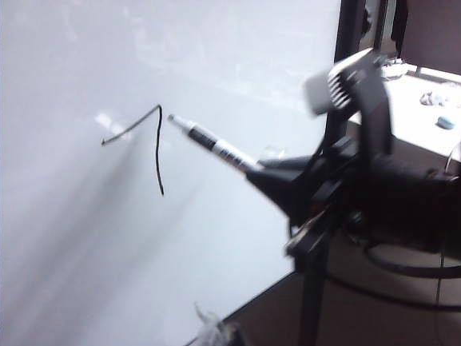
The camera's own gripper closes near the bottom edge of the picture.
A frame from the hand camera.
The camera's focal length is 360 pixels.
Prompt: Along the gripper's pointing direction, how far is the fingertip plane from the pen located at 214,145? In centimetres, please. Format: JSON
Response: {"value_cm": 24}

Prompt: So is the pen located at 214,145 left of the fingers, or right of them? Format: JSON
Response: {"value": "left"}

